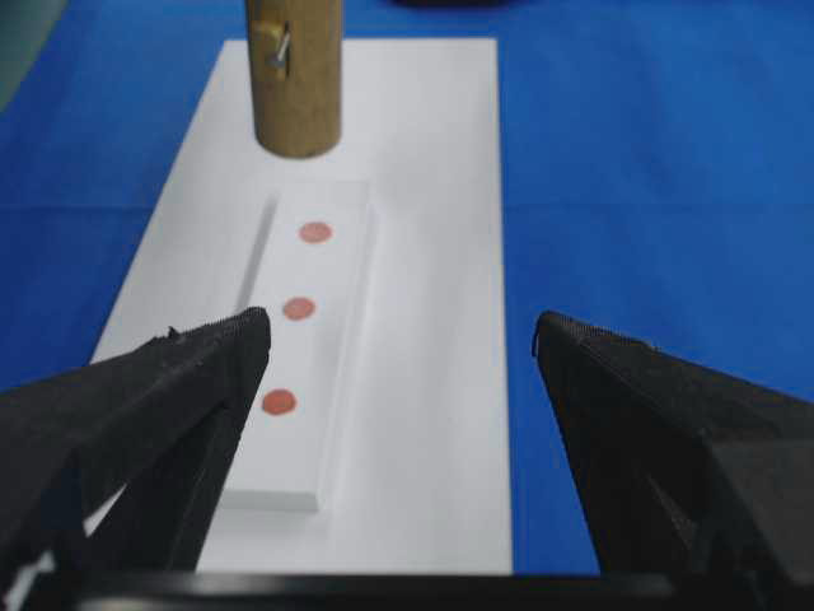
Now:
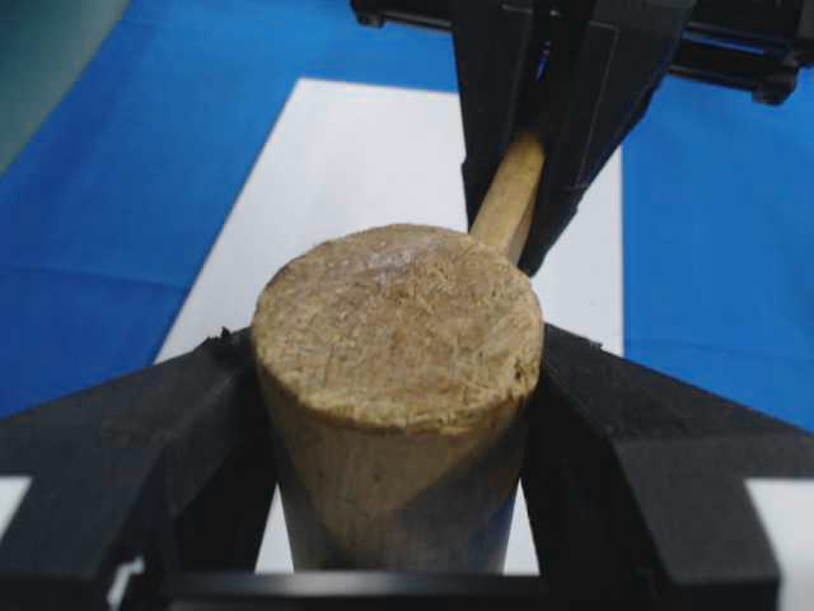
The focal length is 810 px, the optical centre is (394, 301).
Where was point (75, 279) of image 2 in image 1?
[58, 211]
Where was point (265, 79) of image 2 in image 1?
[195, 45]
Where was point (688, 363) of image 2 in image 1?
[551, 215]
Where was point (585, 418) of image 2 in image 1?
on the gripper
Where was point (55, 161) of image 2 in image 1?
[26, 126]
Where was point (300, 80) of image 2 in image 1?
[226, 42]
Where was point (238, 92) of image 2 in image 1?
[174, 57]
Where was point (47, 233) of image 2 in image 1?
[29, 181]
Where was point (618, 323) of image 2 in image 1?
[496, 193]
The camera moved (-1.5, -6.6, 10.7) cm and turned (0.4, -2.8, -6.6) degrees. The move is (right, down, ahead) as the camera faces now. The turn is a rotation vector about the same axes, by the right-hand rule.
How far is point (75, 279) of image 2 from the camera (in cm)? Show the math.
Match in image 1: (58, 211)
Lens distortion: small
Corrected for the turn = (58, 211) rotated by (-0.4, 2.8, 6.6) degrees = (116, 183)
Disparity in y = 183 - 279 = -96 px
Pixels from centre = 183 - 301 = -118 px
Depth = (focal length × move down - pixels from centre × move ahead) / disparity = (810 × (-6.6) - (-118) × 10.7) / (-96) = (-5346 - (-1262.6)) / (-96) = -4083.4 / (-96) = 42.5 cm
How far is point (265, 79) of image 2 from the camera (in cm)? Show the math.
Match in image 1: (195, 45)
Lens distortion: small
Corrected for the turn = (195, 45) rotated by (-0.4, 2.8, 6.6) degrees = (267, 35)
Disparity in y = 35 - 79 = -44 px
Pixels from centre = 35 - 301 = -266 px
Depth = (focal length × move down - pixels from centre × move ahead) / disparity = (810 × (-6.6) - (-266) × 10.7) / (-44) = (-5346 - (-2846.2)) / (-44) = -2499.8 / (-44) = 56.8 cm
